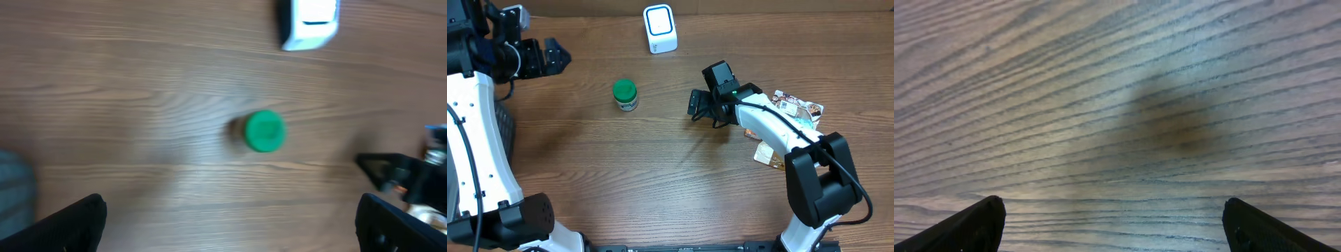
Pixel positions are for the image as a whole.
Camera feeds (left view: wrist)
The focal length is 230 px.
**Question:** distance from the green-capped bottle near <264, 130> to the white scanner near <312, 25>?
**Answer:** Measured point to point, the green-capped bottle near <264, 130> and the white scanner near <312, 25> are 0.221m apart.

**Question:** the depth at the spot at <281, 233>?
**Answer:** In camera coordinates, the spot at <281, 233> has a depth of 0.431m.

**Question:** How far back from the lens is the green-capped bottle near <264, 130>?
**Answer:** From the viewpoint of this photo, the green-capped bottle near <264, 130> is 0.345m away.

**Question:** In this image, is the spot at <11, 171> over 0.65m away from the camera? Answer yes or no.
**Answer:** no

